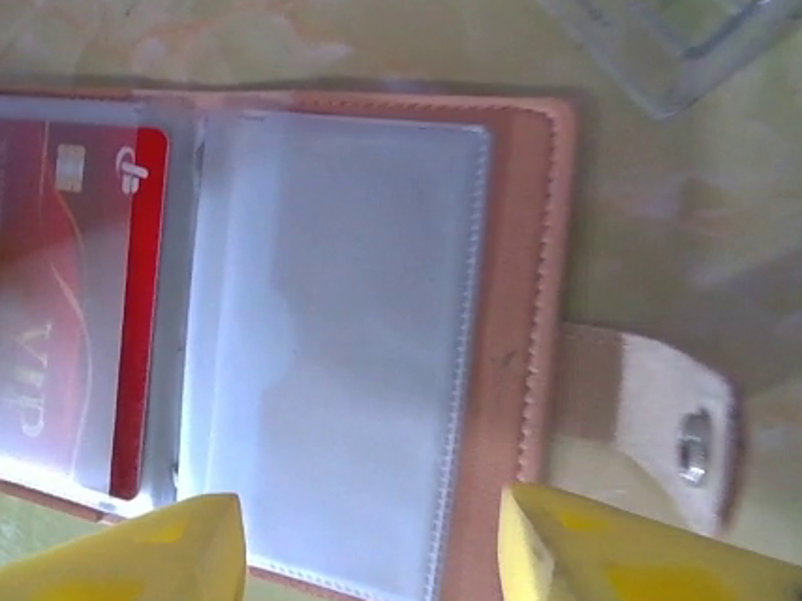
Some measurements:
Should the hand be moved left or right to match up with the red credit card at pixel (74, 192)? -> Left.
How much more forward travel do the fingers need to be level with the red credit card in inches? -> 3.7 inches.
